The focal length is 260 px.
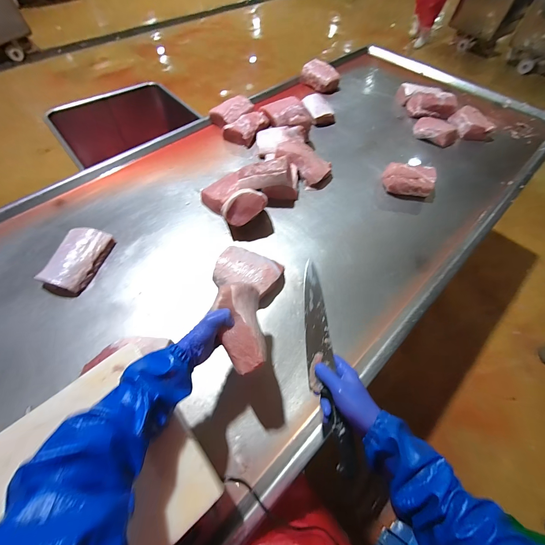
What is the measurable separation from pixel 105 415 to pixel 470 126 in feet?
4.88

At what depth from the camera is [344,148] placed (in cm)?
103.9

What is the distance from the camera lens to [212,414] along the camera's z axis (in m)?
0.57

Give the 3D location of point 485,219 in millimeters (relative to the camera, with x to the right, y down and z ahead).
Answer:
(684, -169, 837)

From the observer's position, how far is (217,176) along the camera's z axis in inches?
38.24

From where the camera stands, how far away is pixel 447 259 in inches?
30.18

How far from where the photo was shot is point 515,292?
1565 mm

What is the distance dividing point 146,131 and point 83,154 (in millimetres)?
385

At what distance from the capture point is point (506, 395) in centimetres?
125.1

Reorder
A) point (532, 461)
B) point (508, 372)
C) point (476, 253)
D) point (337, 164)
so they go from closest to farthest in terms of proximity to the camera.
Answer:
1. point (337, 164)
2. point (532, 461)
3. point (508, 372)
4. point (476, 253)

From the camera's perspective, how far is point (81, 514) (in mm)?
230

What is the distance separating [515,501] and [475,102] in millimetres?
1806

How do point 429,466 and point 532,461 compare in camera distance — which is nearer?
point 429,466

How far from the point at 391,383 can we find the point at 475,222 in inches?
35.29

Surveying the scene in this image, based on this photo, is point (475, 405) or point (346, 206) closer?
point (346, 206)

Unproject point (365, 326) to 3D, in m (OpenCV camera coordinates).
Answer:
(0.242, 0.139, 0.675)

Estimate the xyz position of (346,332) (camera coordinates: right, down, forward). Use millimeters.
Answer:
(190, 155, 671)

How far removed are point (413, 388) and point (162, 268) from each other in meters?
1.33

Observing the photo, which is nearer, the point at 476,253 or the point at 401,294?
the point at 401,294

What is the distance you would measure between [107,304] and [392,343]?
73.1cm

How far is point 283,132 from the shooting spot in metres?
0.99

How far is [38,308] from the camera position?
675 mm

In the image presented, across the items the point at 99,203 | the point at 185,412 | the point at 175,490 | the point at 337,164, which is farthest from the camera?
the point at 337,164
